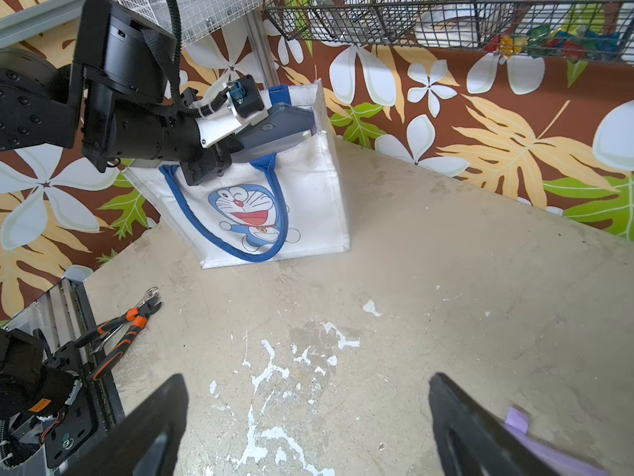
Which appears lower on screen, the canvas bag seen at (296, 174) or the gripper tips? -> the gripper tips
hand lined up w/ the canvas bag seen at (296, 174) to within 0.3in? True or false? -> false
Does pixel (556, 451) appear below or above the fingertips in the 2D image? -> below
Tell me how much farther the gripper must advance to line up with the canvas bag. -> 12.3in
